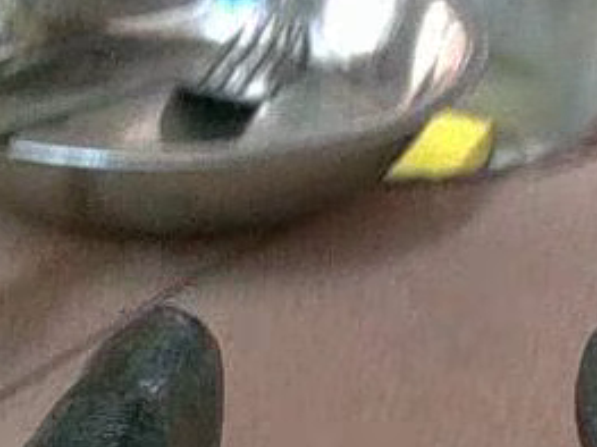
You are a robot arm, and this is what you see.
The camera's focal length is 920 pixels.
As far as I can tell, the bowl at 153,51 is 26 cm from the camera.
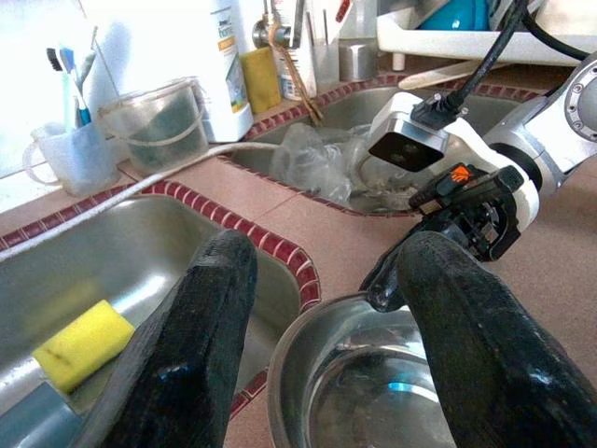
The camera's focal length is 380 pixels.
As far as I can tell, the bowl at 354,393 is 21 cm from the camera.
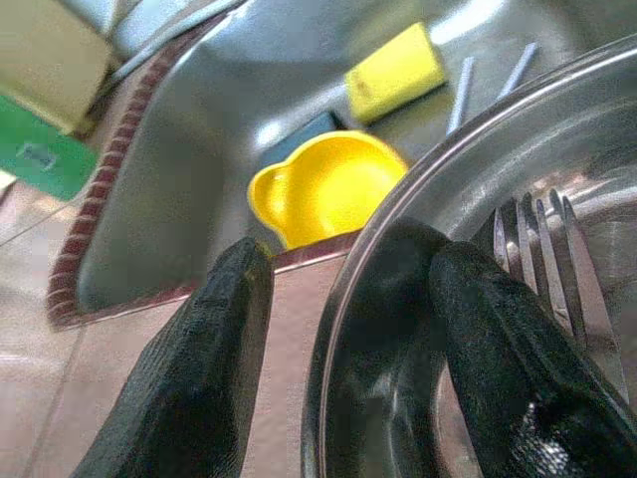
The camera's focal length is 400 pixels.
As far as I can tell, the shiny steel bowl at 518,200 is 12 cm from the camera.
